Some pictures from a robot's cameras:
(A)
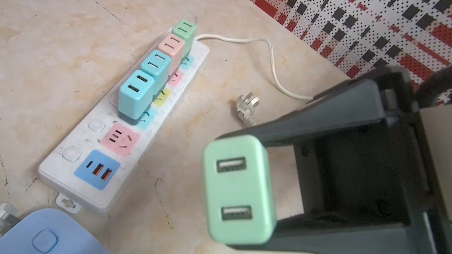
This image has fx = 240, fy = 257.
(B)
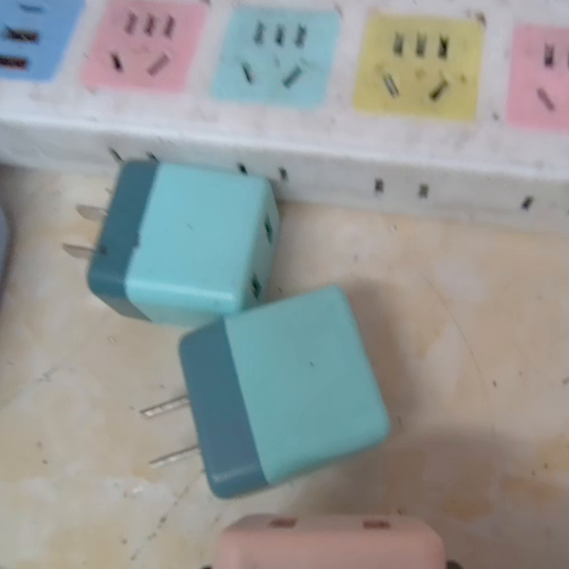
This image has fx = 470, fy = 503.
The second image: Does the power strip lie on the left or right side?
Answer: right
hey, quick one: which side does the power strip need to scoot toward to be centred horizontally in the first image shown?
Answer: right
